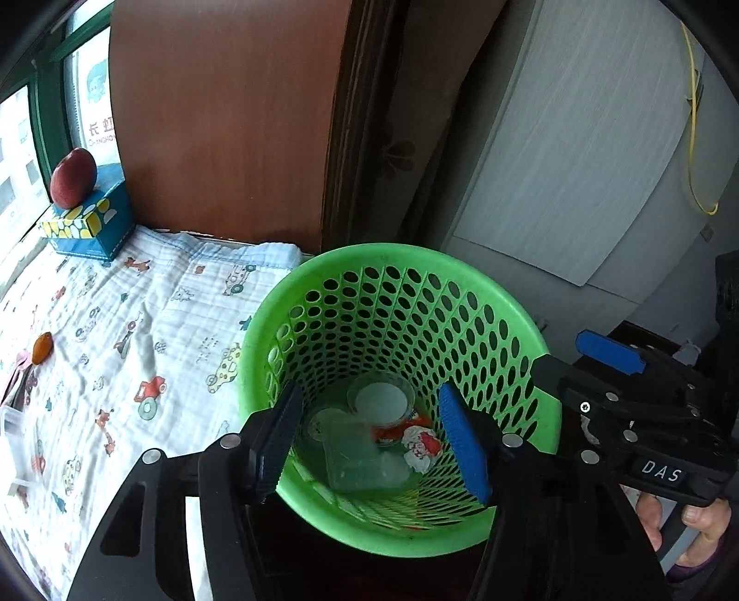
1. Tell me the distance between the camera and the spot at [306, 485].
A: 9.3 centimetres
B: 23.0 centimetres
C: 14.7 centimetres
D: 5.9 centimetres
C
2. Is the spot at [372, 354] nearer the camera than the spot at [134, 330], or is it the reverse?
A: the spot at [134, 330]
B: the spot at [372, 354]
A
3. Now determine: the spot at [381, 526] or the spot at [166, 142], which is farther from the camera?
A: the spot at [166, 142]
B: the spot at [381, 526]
A
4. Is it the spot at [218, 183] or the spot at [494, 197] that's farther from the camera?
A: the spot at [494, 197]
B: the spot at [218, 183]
A
